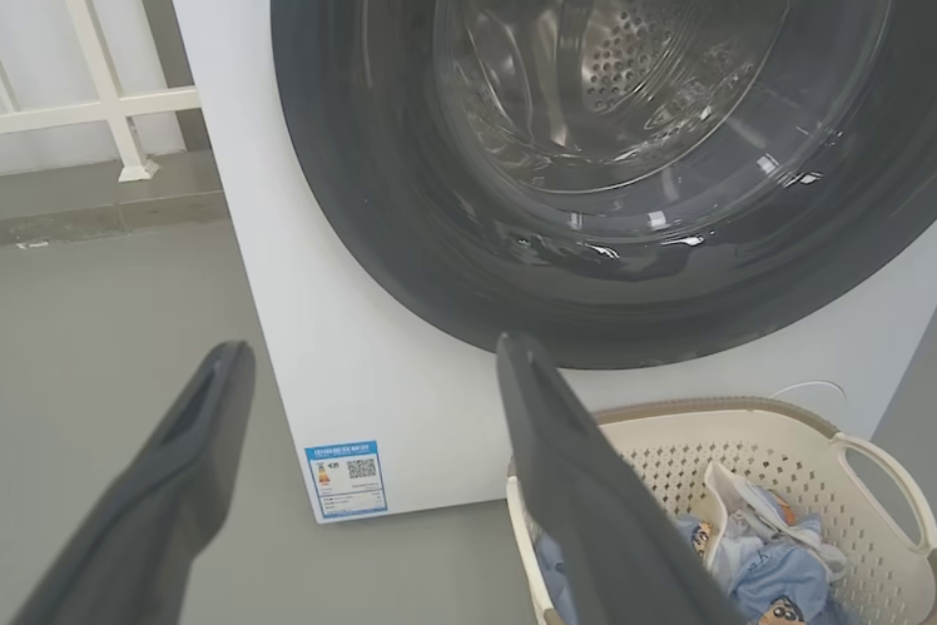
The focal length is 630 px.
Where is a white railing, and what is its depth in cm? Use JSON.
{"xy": [112, 109], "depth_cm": 103.0}
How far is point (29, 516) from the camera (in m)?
0.67
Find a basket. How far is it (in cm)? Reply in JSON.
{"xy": [774, 444], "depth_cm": 54.0}
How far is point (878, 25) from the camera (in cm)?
38.5
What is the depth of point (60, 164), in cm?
119.8
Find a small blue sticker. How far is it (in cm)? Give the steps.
Pixel: (346, 466)
Endpoints: (313, 485), (380, 474)
Span in the image = sqrt((380 - 313)^2 + (485 - 474)^2) = 68 px
Real span: about 6.3 cm
Distance = focal length * real span / span in the image = 630 * 6.3 / 68 = 58.4 cm
